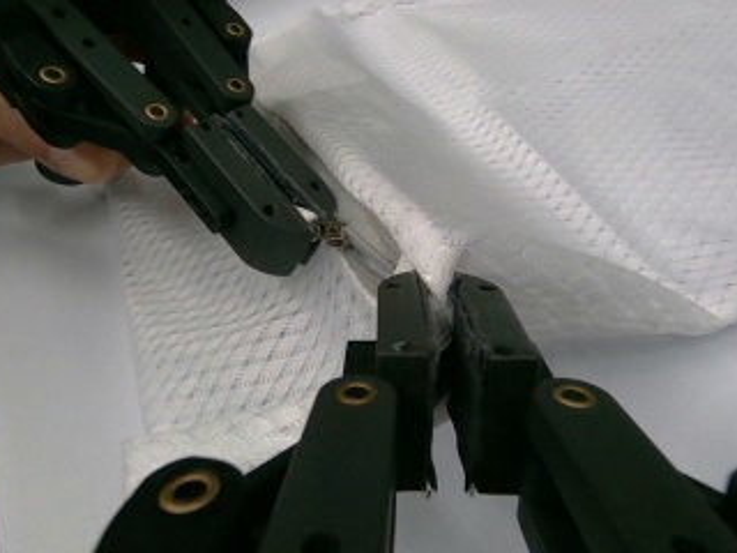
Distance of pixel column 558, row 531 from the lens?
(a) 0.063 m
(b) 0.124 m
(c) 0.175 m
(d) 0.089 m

(a)

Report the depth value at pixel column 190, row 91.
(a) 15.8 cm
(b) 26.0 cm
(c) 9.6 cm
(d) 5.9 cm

(a)

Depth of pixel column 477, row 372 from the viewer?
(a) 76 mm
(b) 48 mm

(a)

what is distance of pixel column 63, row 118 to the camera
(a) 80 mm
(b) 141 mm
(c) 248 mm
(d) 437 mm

(b)

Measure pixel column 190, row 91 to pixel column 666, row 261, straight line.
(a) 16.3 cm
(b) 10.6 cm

(a)

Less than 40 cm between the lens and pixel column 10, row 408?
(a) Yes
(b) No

(a)

